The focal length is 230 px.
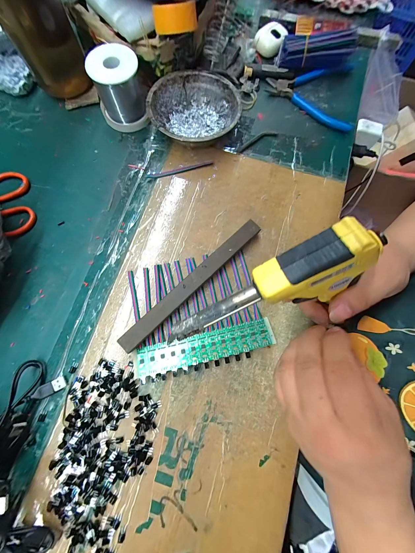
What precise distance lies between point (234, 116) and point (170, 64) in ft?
0.393

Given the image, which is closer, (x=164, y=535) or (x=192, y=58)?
(x=164, y=535)

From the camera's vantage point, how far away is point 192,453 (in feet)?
0.793

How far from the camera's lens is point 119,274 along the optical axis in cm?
28.7

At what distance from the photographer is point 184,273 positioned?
0.288 metres

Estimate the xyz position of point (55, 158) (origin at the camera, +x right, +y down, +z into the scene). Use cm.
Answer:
(-22.4, -17.4, 33.3)

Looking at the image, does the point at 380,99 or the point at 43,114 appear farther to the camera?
the point at 380,99

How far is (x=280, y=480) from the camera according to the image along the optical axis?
0.236m

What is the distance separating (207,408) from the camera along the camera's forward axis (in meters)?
0.252

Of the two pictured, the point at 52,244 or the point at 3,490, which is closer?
the point at 3,490

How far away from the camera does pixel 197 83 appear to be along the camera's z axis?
1.105 feet

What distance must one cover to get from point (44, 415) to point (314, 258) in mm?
320

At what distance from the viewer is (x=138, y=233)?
0.988 feet

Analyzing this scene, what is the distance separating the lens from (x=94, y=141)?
1.118 feet

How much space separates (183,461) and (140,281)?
0.669 feet

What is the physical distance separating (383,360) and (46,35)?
54.8 cm

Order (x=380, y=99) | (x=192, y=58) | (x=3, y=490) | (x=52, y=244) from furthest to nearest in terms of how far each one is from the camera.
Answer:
(x=380, y=99) → (x=192, y=58) → (x=52, y=244) → (x=3, y=490)

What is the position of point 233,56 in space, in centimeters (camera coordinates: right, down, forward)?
(4.2, -36.0, 36.9)

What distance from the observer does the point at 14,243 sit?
0.298m

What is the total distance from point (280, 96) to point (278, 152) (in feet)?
0.349

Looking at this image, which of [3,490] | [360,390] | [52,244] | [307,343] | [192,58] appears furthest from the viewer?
[192,58]

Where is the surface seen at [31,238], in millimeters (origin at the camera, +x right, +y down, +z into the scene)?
(-236, -51, 303)
